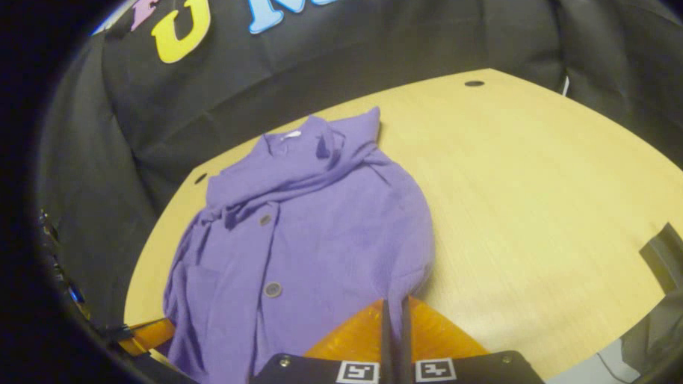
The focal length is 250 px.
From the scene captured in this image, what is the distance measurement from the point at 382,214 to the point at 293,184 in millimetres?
171

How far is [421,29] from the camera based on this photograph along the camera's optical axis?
0.504 metres

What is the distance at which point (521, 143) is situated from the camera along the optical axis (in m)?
0.274

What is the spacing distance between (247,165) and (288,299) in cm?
39.5

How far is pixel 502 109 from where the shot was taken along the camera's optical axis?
1.174ft

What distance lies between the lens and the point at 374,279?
0.217 metres

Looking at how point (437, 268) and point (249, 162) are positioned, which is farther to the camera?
point (249, 162)

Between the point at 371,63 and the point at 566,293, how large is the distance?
713 millimetres

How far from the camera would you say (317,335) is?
189 millimetres

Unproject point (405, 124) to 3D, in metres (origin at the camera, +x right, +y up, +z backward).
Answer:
(0.119, 0.150, -0.437)

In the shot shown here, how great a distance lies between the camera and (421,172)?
0.313 metres

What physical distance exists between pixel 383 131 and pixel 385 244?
11.03 inches

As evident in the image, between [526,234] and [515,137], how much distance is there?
0.202 m

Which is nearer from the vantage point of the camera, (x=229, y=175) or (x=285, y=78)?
(x=229, y=175)

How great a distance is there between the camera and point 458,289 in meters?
0.176

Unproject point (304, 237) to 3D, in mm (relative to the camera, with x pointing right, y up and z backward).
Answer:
(-50, -66, -307)

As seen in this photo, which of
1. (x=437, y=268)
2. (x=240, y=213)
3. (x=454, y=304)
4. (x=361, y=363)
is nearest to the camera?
(x=361, y=363)

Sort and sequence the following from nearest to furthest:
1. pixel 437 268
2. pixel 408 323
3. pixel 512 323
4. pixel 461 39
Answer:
pixel 408 323, pixel 512 323, pixel 437 268, pixel 461 39

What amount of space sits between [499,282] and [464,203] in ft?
0.370

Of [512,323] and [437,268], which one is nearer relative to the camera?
[512,323]

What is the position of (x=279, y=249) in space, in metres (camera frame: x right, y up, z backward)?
(-0.086, -0.085, -0.307)

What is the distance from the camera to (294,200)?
1.243 ft

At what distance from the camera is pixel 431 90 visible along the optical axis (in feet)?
1.772
